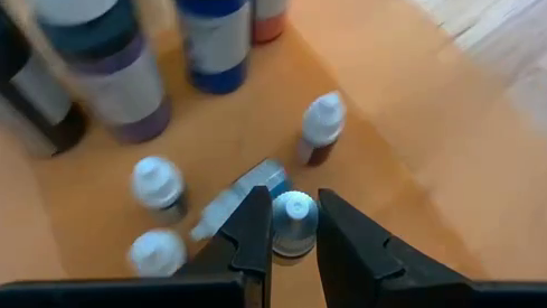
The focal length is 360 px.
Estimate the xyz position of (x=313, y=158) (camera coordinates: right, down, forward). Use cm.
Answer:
(1.9, 0.2, 17.5)

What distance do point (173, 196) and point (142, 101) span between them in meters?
0.045

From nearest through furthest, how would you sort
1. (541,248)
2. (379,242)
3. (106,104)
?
(379,242) < (106,104) < (541,248)

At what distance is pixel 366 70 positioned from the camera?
0.217 m

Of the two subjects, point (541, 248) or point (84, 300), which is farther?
point (541, 248)

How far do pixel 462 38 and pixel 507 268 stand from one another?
0.143m

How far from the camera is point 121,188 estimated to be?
17.3 centimetres

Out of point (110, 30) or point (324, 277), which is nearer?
point (324, 277)

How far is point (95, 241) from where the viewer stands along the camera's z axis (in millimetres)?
163

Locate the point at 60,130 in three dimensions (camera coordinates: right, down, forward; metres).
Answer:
(-0.098, -0.011, 0.165)

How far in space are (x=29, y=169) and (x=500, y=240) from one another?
23.4cm

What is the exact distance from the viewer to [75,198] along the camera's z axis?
0.170 m

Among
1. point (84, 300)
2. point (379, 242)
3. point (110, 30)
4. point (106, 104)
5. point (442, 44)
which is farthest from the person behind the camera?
point (442, 44)

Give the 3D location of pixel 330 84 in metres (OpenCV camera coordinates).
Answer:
(0.033, -0.040, 0.209)

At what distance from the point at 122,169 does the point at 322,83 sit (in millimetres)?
118

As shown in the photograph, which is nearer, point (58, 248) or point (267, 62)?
point (58, 248)

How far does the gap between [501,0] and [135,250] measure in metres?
0.280

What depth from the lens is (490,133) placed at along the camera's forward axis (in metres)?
0.206

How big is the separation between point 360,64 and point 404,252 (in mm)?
168

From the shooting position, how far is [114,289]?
1.36 inches

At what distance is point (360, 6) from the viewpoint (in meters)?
0.238

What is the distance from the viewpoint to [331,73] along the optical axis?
212 millimetres

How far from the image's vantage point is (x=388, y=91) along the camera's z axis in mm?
212
